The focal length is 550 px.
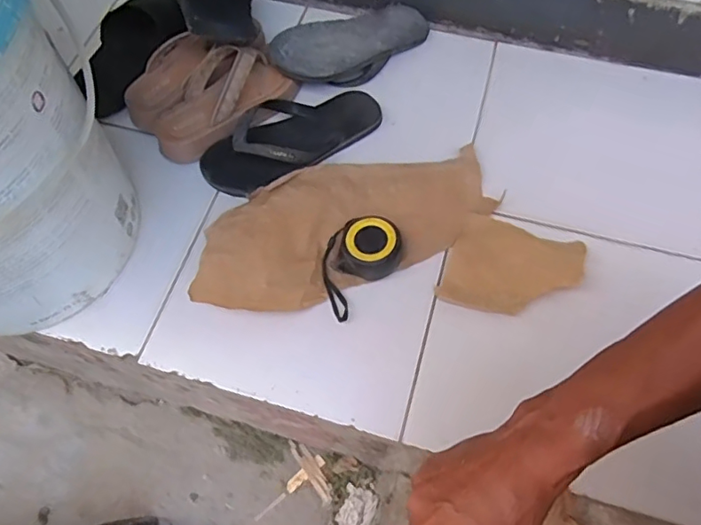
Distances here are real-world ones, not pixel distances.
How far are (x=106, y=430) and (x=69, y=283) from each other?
269mm

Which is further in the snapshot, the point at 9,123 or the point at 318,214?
the point at 318,214

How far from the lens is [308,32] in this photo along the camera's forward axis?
76.1cm

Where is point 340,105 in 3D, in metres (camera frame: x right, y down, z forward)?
(-0.014, -0.218, 0.762)

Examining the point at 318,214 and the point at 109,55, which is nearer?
the point at 318,214

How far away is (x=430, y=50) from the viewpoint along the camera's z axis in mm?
807

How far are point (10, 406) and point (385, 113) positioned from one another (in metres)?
0.667

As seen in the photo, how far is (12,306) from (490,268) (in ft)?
1.694

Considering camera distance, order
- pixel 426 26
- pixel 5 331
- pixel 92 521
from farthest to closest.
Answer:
1. pixel 426 26
2. pixel 92 521
3. pixel 5 331

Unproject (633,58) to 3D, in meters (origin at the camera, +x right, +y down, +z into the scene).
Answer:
(0.403, -0.290, 0.784)

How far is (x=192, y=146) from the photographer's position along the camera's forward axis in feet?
2.348

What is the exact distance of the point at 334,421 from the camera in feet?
1.915

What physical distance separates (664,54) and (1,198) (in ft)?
2.705

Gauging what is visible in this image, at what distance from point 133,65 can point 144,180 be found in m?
0.213

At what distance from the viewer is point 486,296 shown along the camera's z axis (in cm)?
62.6

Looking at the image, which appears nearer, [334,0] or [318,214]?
[318,214]

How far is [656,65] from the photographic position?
78.1 centimetres

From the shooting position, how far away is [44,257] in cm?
54.4

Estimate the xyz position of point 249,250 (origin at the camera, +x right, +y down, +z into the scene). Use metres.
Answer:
(-0.115, -0.014, 0.629)

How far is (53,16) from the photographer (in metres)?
0.851

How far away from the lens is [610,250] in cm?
65.7

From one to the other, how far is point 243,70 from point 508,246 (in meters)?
0.404

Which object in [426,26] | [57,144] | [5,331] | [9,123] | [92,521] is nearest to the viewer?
[9,123]
